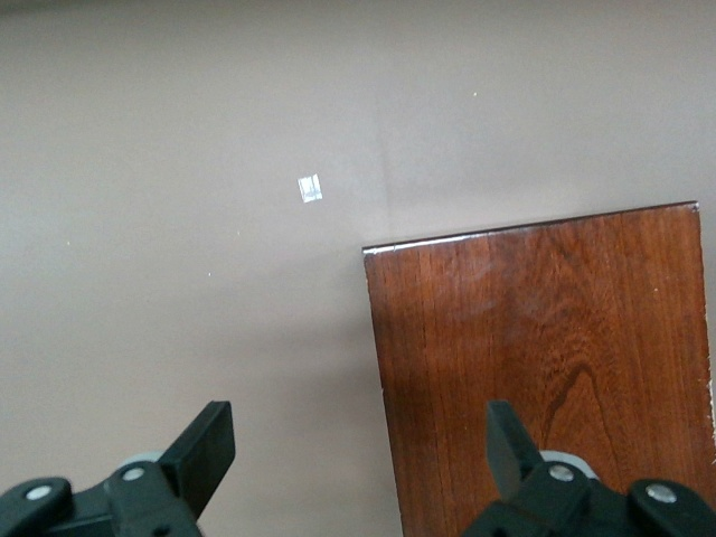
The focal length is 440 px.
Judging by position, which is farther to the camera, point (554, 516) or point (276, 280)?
point (276, 280)

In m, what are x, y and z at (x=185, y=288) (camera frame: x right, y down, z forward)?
(-0.221, 0.018, 0.542)

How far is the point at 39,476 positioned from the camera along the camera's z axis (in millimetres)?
566

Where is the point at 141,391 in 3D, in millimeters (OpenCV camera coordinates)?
(-283, 151, 554)

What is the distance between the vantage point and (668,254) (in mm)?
327

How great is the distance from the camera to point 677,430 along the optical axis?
1.110 ft

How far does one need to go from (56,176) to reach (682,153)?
0.767m

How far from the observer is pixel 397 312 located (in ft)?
1.088

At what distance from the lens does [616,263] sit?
328 millimetres

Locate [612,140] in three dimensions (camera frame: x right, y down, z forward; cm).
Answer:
(30.3, -16.1, 52.0)

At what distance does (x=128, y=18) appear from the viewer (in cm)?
51.5

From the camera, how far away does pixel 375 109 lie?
20.48 inches

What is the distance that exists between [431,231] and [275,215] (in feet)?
0.629

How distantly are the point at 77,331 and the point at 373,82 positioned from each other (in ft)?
1.588

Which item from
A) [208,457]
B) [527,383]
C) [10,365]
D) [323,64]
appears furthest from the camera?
[10,365]

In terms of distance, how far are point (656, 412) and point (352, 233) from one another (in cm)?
34.9

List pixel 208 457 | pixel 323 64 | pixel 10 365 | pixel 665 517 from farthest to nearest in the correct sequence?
1. pixel 10 365
2. pixel 323 64
3. pixel 208 457
4. pixel 665 517

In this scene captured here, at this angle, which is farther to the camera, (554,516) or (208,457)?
(208,457)

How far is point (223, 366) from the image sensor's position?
1.803 ft

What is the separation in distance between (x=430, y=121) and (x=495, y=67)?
99 millimetres

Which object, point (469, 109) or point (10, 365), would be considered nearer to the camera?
point (469, 109)

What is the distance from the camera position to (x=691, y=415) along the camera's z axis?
1.106 ft

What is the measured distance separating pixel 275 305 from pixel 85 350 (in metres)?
0.253
